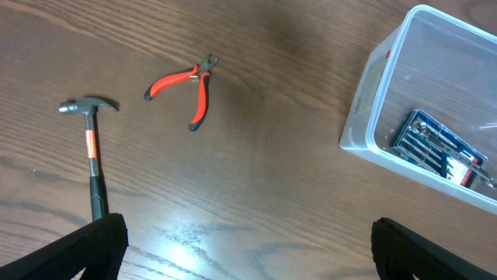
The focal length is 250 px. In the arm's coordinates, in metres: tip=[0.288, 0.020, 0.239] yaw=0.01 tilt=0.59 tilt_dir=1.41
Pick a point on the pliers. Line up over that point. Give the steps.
Pliers: pixel (200, 71)
Spot straight below the gripper: (227, 187)
Offset right in the image ≈ -0.040 m
Offset up in the image ≈ 0.158 m
Image right, in the arm's axes = (cos(yaw), sin(yaw)) = (cos(0.01), sin(0.01)) = (1.000, 0.010)
Image up, in the arm's axes = (-sin(yaw), cos(yaw)) = (-0.010, 1.000)
Move = offset right · image right + offset up · image up = -0.040 · (1.000, 0.010) + 0.158 · (-0.010, 1.000) = (-0.042, 0.158) m
Target = tip + move = (0.288, 0.020) + (-0.042, 0.158) = (0.246, 0.178) m
Distance to move = √((-0.042)² + 0.158²) = 0.163 m
Already lined up (within 0.02 m)? 0.163 ≥ 0.02, so no
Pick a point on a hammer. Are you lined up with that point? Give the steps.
Hammer: pixel (85, 106)
Spot straight below the gripper: (227, 187)
Offset right in the image ≈ -0.186 m
Offset up in the image ≈ 0.102 m
Image right, in the arm's axes = (cos(yaw), sin(yaw)) = (cos(0.01), sin(0.01)) = (1.000, 0.010)
Image up, in the arm's axes = (-sin(yaw), cos(yaw)) = (-0.010, 1.000)
Move = offset right · image right + offset up · image up = -0.186 · (1.000, 0.010) + 0.102 · (-0.010, 1.000) = (-0.187, 0.100) m
Target = tip + move = (0.288, 0.020) + (-0.187, 0.100) = (0.101, 0.120) m
Distance to move = √((-0.187)² + 0.100²) = 0.212 m
Lined up (within 0.02 m)? 0.212 ≥ 0.02, so no
